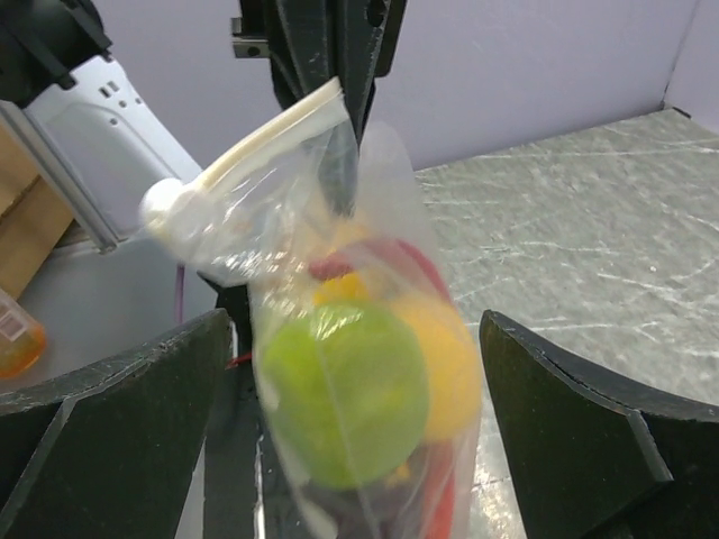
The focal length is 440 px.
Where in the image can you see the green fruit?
(343,393)

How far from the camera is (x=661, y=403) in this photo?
0.07m

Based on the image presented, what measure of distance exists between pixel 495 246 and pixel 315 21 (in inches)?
19.23

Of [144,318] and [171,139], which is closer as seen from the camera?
[171,139]

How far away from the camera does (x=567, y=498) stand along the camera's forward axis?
85mm

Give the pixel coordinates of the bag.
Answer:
(337, 258)

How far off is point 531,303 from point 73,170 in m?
0.67

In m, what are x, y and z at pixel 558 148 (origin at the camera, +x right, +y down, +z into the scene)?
(0.324, -0.201, 0.746)

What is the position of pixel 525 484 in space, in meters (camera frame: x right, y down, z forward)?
(0.039, 0.054, 0.108)

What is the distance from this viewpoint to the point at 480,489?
39.4 cm

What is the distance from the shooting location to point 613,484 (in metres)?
0.07

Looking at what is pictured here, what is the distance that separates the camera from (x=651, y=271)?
537 millimetres

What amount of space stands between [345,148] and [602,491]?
0.14m

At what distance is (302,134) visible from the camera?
5.84 inches

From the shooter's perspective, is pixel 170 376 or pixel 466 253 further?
pixel 466 253

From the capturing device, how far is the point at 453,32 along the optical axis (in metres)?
0.65

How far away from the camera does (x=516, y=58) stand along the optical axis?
0.70 m

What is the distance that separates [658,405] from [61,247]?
0.88 meters

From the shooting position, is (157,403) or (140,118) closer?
(157,403)
